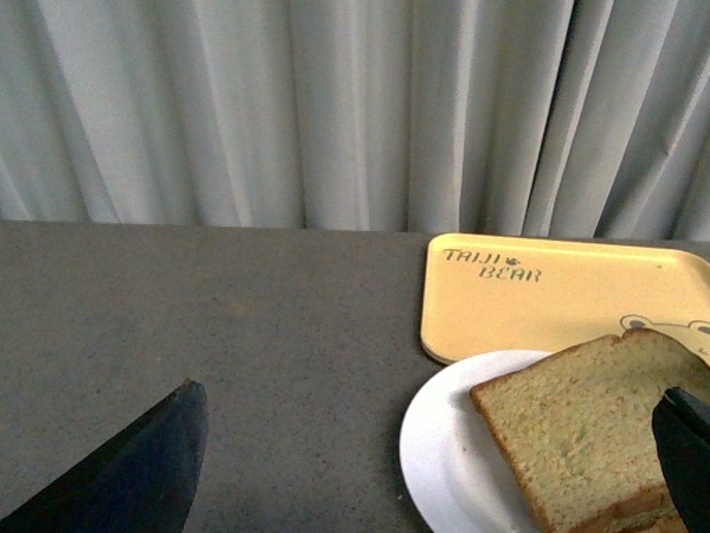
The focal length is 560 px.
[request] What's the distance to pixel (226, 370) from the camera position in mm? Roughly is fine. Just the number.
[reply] 474
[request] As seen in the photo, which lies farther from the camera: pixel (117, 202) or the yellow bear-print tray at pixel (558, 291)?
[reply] pixel (117, 202)
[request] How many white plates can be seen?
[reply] One white plate.
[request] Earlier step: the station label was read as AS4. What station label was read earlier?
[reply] AS4
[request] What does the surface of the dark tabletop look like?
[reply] It is dark grey-brown with a fine speckled texture.
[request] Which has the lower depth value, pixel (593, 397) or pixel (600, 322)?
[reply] pixel (593, 397)
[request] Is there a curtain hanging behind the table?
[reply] Yes, a pale grey curtain hangs behind the table.
